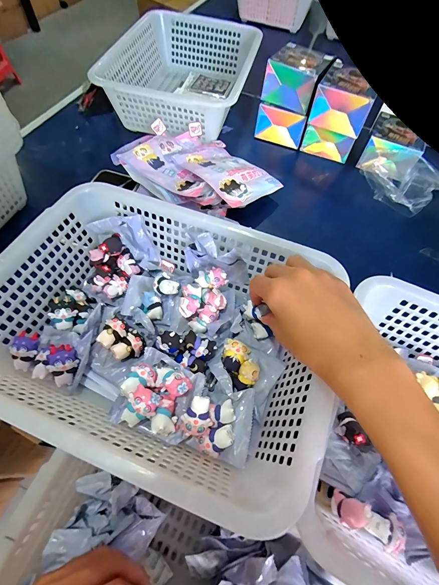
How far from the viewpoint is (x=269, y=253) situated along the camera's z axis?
338mm

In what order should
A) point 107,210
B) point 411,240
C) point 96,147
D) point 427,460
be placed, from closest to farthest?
point 427,460 → point 107,210 → point 411,240 → point 96,147

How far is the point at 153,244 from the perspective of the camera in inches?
15.31

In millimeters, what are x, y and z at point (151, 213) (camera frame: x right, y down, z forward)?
(-85, -99, 359)

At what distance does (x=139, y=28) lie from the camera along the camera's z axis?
2.298ft

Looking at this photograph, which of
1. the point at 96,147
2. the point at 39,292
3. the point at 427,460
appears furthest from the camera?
the point at 96,147

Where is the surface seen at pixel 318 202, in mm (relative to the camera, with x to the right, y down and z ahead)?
(186, -170, 538)

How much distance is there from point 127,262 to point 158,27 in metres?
0.725

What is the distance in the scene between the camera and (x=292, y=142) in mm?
618

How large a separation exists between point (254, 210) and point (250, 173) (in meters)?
0.065

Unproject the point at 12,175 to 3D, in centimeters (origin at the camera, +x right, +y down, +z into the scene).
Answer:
(-29.6, -16.9, 41.1)

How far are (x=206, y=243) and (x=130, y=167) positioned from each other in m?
0.244

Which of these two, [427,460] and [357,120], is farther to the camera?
[357,120]

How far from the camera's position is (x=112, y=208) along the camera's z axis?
0.366 metres

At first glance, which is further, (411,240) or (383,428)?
(411,240)

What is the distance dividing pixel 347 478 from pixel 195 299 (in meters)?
0.247

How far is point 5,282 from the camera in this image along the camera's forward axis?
0.294 metres

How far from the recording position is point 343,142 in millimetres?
585

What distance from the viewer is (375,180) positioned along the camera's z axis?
1.784 ft

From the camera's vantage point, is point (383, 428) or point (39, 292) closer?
point (383, 428)

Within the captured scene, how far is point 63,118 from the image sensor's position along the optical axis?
63.6cm

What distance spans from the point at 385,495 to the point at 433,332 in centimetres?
18.0

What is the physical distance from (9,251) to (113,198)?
128mm
